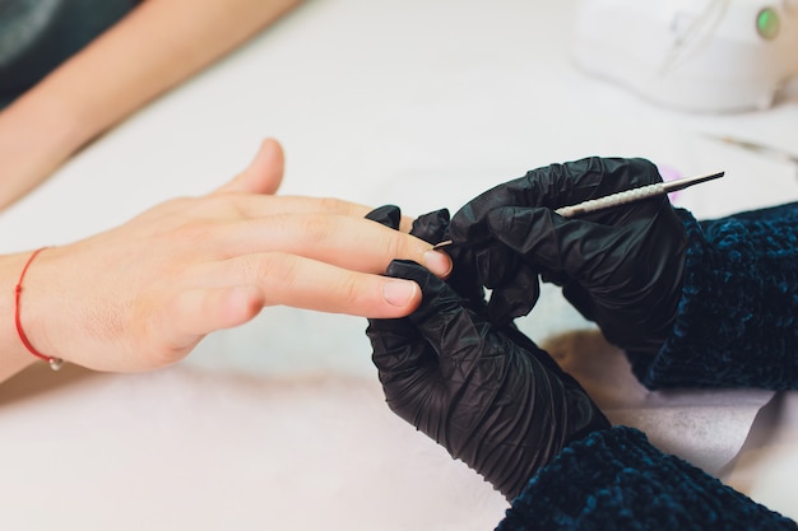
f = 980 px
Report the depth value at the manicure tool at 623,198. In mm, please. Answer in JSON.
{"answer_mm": 371}
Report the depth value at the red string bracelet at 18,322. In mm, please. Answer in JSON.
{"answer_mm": 423}
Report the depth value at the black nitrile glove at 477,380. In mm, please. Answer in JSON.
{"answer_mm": 368}
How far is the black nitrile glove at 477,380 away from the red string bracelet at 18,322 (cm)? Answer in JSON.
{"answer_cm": 20.3}
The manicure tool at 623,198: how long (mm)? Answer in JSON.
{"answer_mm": 114}
